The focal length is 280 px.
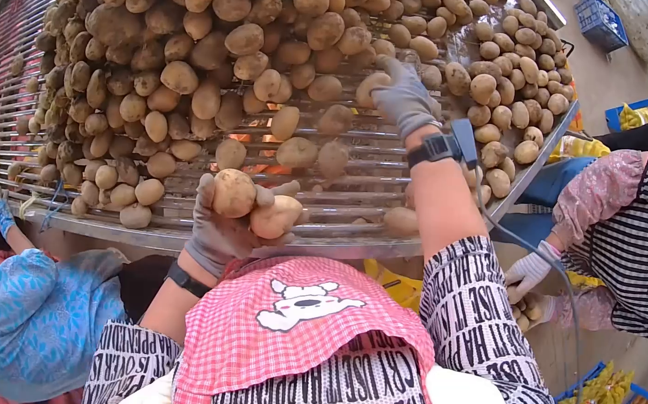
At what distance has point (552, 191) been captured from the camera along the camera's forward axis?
69.4 cm

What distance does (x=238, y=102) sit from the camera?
0.46m

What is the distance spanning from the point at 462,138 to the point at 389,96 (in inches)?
4.74

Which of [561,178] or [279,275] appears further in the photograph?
[561,178]

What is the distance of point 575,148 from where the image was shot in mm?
966

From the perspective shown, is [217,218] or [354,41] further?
[354,41]

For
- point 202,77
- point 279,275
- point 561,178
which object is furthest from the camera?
point 561,178

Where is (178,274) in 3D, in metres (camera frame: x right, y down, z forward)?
(-0.200, 0.104, 0.344)

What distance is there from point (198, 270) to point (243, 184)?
0.471 feet

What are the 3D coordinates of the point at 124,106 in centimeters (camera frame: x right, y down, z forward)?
(-34.8, -15.2, 37.8)

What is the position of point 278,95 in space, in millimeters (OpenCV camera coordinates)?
(-80, -182, 458)

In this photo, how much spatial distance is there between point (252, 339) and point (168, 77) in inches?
15.22

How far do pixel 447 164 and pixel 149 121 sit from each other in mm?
462

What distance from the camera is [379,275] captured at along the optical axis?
1.02 meters

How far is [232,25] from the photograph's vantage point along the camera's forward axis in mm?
381

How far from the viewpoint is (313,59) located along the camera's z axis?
0.46 m

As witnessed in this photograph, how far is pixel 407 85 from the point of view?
371 millimetres

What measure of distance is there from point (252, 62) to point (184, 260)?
310 mm

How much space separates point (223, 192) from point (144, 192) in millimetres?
250

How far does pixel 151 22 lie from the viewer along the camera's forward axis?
30.6 cm

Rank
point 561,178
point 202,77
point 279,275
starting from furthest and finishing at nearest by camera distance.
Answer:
1. point 561,178
2. point 202,77
3. point 279,275

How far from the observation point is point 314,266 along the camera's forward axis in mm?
416

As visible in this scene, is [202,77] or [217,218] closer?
[217,218]
